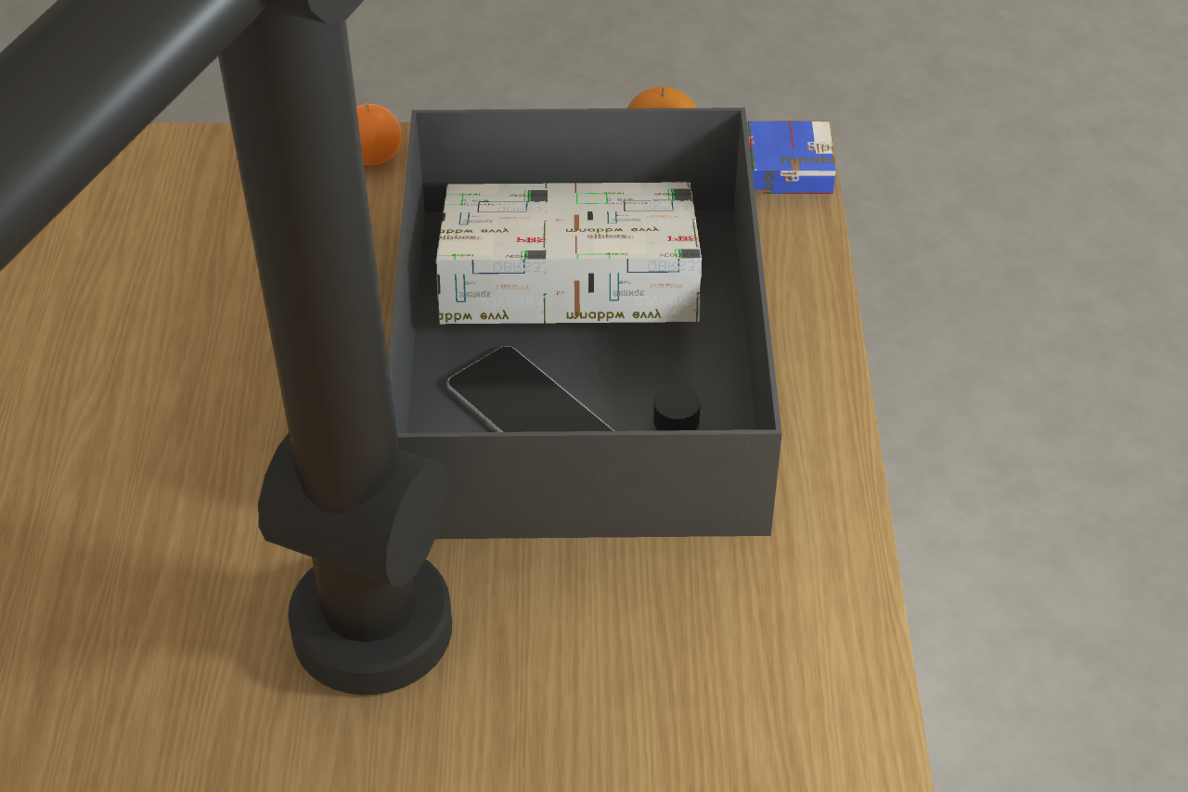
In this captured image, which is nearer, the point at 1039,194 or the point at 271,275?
the point at 271,275

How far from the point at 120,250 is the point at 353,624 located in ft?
1.777

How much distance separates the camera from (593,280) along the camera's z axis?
153.4 centimetres

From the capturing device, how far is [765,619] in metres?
1.398

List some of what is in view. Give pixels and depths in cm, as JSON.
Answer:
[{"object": "cap", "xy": [677, 409], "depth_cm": 151.6}, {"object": "phone", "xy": [519, 396], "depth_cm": 154.7}]

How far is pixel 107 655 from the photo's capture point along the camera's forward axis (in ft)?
4.512

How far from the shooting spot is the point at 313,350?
112.1cm

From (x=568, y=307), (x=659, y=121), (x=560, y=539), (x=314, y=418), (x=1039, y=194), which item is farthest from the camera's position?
(x=1039, y=194)

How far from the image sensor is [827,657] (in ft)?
4.506

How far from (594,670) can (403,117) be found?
196.9cm

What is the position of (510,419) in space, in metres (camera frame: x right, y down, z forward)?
(-0.069, 0.020, 1.528)

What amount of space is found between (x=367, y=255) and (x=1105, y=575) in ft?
5.395

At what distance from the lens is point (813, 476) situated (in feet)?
4.918

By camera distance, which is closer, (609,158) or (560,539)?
(560,539)

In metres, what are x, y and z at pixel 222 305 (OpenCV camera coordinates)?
(-0.334, -0.081, 1.641)

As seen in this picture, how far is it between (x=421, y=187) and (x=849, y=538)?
0.532 meters

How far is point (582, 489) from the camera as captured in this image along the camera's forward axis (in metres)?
1.412

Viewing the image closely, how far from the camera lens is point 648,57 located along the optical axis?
3.300m
